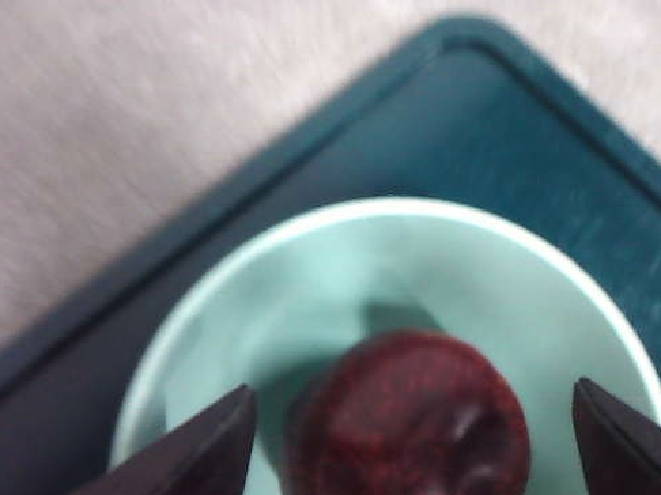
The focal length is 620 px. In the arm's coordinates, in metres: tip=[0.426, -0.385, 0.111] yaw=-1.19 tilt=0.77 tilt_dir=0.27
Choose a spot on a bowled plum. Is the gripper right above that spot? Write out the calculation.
Bowled plum: at (407, 452)
Spot straight below the gripper: (414, 411)
Error right in the image: about -0.001 m
Error up in the image: about -0.009 m
Image right, in the arm's axes = (cos(yaw), sin(yaw)) = (cos(-1.19), sin(-1.19)) = (0.372, -0.928)
Image up, in the arm's axes = (-sin(yaw), cos(yaw)) = (0.928, 0.372)
Move = error right * image right + error up * image up = -0.001 * (0.372, -0.928) + (-0.009) * (0.928, 0.372) = (-0.009, -0.002) m
Target = tip + move = (0.426, -0.385) + (-0.009, -0.002) = (0.417, -0.387) m
Length of the move = sqrt((-0.009)^2 + (-0.002)^2) = 0.009 m
Lined up (within 0.02 m)? 0.009 < 0.02, so yes
